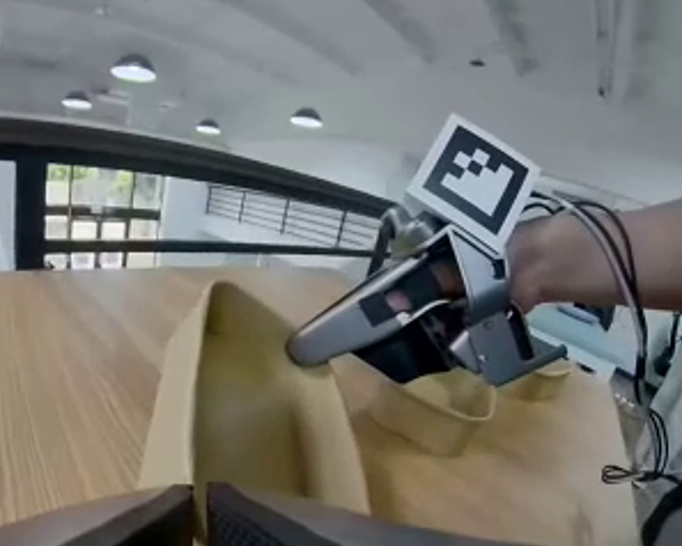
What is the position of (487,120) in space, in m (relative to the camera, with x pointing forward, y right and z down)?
(3.879, 1.664, -1.622)

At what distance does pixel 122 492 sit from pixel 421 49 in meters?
4.326

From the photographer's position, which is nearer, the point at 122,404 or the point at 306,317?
the point at 122,404

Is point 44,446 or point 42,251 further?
point 42,251

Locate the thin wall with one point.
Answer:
(260,409)

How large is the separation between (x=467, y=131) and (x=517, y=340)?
0.136 metres

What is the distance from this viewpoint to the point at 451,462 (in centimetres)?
31.7

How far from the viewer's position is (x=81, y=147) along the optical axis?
495 millimetres

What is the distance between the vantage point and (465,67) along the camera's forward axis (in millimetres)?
3764

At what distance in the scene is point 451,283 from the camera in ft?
0.771

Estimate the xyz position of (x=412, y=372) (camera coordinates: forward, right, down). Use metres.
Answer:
(0.281, 0.058, 0.076)

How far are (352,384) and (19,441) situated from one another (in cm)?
34.0

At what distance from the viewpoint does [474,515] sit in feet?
0.844

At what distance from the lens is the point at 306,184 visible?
3.382 feet

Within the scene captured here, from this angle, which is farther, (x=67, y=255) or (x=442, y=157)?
(x=67, y=255)

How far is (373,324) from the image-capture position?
227 mm

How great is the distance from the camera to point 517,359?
0.788 feet

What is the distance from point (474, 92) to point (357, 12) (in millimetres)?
1541
